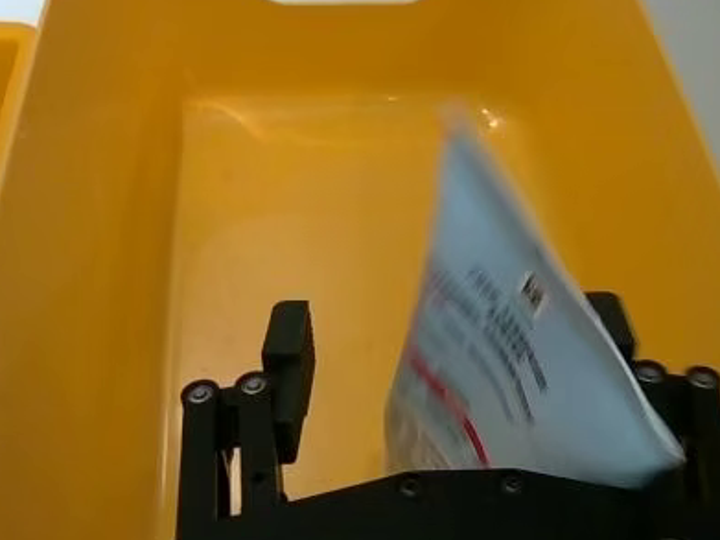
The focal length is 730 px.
> Give me the range from the camera to the point at (139, 260). Report lengths in mm.
approximately 279 millimeters
> Give me the range from the camera to the point at (139, 207). Report lengths in mm.
approximately 286 millimeters
> Give me the range from the camera to the point at (37, 288). Report lengths in mm.
approximately 205 millimeters
> Give me the range from the camera to the point at (450, 39). Report lengths in mm.
approximately 338 millimeters
